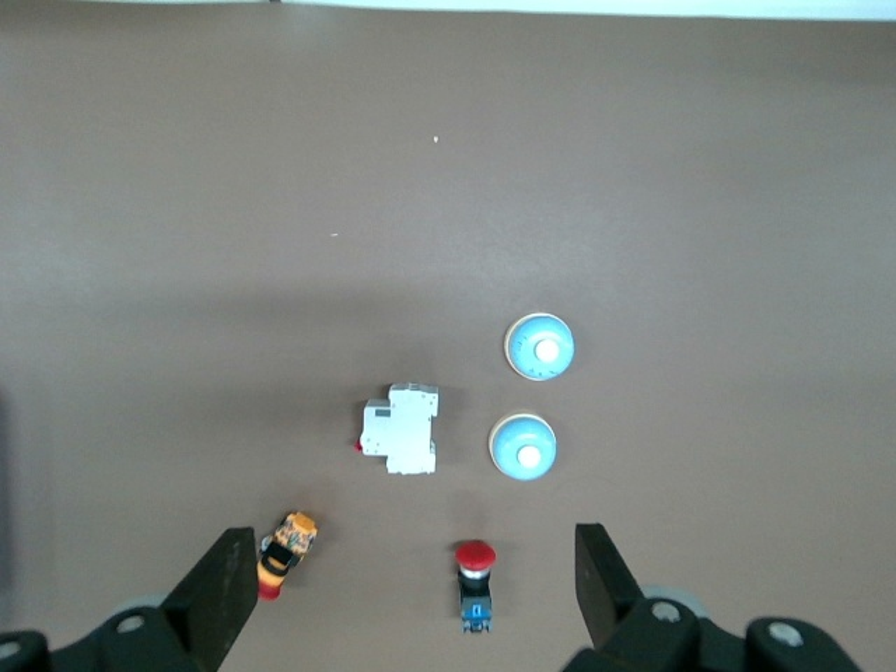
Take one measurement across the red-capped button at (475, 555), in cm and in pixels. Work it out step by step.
True span: about 3.9 cm
Opposite edges: (455, 555), (496, 555)
Span in the image = 496 - 455 = 41 px
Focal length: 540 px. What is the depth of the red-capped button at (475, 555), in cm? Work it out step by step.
Depth = focal length * true span / span in the image = 540 * 3.9 / 41 = 51.4 cm
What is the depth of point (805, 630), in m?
0.095
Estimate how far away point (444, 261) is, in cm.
51.0
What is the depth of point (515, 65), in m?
0.493
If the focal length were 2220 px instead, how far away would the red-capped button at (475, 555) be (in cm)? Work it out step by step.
Depth = focal length * true span / span in the image = 2220 * 3.9 / 41 = 211.2 cm
